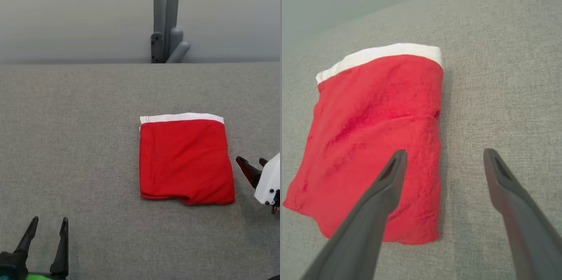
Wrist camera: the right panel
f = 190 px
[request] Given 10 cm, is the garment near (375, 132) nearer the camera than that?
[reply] no
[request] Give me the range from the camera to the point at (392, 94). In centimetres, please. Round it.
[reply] Maybe 17 cm.
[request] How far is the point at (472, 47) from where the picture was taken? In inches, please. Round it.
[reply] 8 in or so.
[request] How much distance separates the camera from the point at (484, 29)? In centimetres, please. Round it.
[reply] Somewhere near 19 cm.
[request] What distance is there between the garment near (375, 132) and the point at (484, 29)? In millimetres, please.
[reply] Looks like 155 mm.
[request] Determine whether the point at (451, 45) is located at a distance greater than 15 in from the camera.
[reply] no
